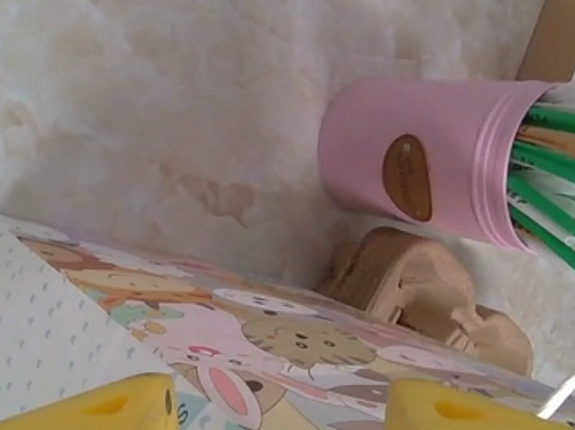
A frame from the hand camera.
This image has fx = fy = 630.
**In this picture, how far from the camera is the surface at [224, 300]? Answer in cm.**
It's roughly 25.0 cm from the lens.

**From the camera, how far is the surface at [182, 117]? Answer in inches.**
Approximately 15.3 in.

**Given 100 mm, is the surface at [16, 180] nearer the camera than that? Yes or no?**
No

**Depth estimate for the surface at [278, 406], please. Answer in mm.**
Its depth is about 153 mm.

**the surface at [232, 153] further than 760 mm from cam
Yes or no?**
No

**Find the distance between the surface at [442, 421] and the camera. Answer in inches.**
Maybe 3.0 in.

